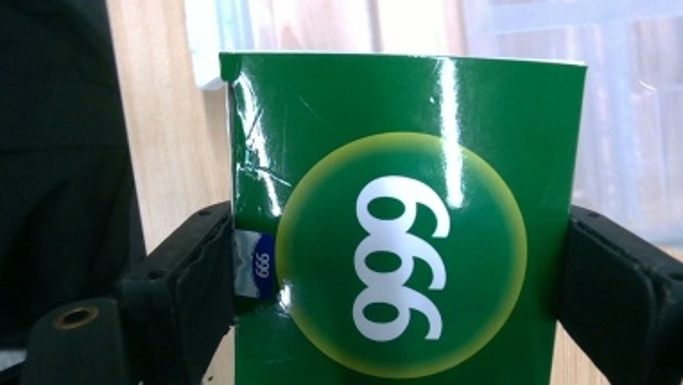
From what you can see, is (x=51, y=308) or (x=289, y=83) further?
(x=51, y=308)

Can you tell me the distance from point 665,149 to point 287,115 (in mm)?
346

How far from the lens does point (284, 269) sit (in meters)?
0.087

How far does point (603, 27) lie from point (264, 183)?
330mm

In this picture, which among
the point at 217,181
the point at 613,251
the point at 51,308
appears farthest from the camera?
the point at 51,308

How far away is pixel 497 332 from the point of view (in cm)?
8.7

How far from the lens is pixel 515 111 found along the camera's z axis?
0.261ft

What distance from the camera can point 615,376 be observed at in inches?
2.78

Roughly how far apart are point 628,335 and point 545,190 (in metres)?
0.031

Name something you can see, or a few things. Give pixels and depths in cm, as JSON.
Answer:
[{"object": "green box", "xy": [407, 242], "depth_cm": 8.4}]

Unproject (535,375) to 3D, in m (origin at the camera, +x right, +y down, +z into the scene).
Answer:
(0.045, 0.043, 0.089)

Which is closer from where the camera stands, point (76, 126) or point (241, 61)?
point (241, 61)

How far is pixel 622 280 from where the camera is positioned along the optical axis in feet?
0.224

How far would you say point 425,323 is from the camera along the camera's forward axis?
8.7 centimetres

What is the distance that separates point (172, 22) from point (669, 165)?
0.399 meters

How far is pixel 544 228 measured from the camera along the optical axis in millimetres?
84

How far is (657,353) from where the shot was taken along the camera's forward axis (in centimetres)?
6.3

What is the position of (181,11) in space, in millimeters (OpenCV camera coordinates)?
(-118, -134, 292)
